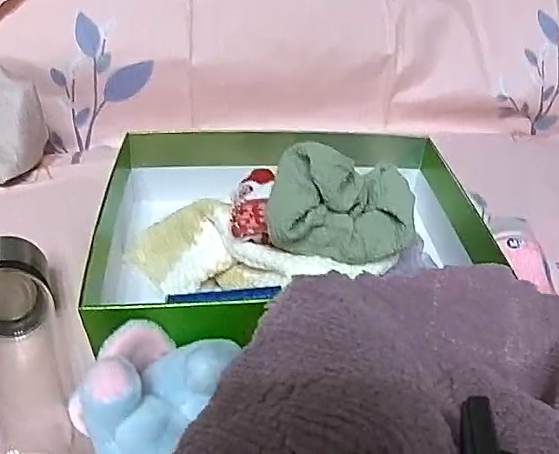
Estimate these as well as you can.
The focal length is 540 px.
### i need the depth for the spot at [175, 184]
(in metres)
0.473

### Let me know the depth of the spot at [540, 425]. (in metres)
0.102

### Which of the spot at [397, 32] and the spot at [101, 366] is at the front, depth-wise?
spot at [101, 366]

